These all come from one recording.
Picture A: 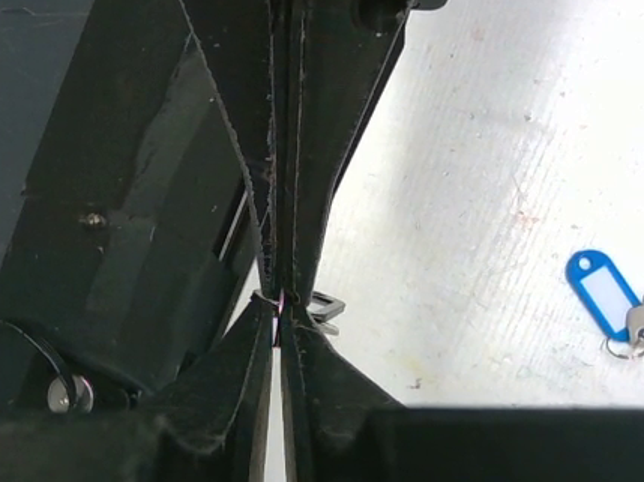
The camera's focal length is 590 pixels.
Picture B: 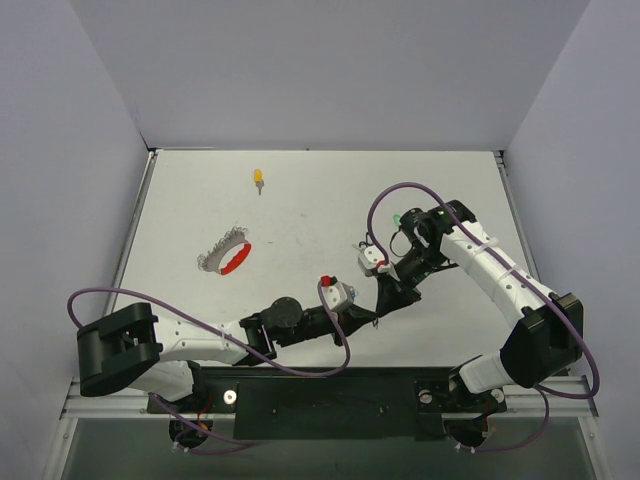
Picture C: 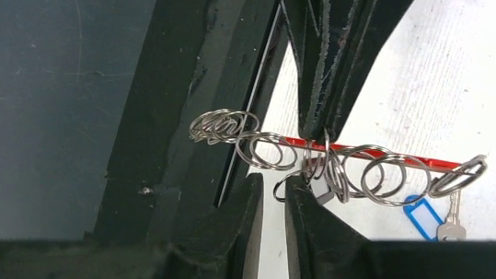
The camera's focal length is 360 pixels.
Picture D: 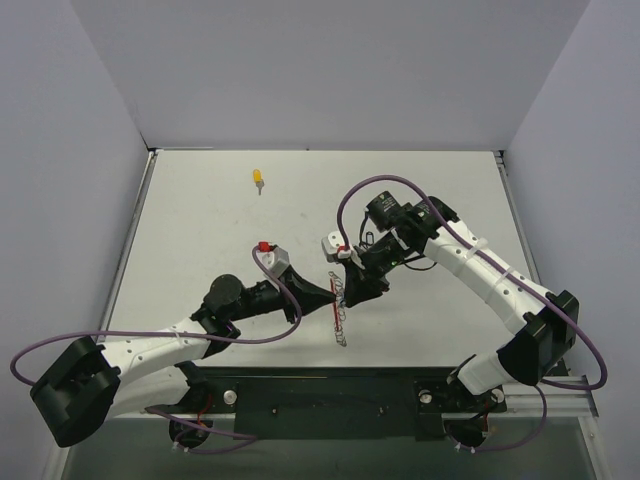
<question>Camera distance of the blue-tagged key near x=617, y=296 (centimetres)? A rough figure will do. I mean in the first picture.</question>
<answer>29cm</answer>
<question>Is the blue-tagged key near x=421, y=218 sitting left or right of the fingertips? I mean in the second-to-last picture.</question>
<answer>right</answer>
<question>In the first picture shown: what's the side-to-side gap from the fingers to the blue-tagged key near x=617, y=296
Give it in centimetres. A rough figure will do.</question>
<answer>right by 16cm</answer>
